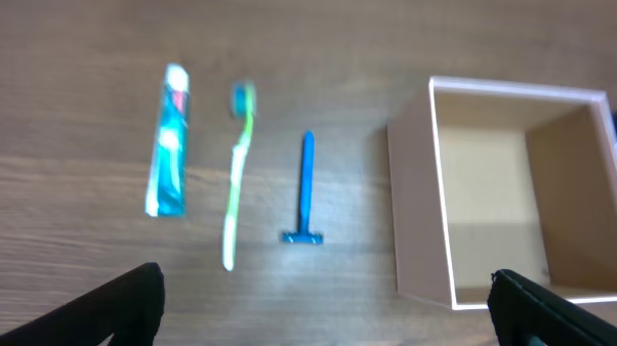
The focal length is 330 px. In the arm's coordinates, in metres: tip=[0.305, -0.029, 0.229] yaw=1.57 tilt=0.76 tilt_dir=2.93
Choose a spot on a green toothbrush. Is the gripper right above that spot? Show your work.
Green toothbrush: pixel (244, 94)
Where the gripper would land: (277, 264)
Error right in the image: about -0.045 m
Error up in the image: about 0.175 m
Image right, in the arm's axes = (cos(yaw), sin(yaw)) = (cos(1.57), sin(1.57)) = (0.001, 1.000)
Image up, in the arm's axes = (-sin(yaw), cos(yaw)) = (-1.000, 0.001)
Move = error right * image right + error up * image up = -0.045 * (0.001, 1.000) + 0.175 * (-1.000, 0.001) = (-0.175, -0.045) m
New position = tip + move = (0.305, -0.029) + (-0.175, -0.045) = (0.130, -0.074) m
Length of the move = sqrt((-0.175)^2 + (-0.045)^2) = 0.181 m
Lined up (within 0.02 m)? 0.181 >= 0.02, so no
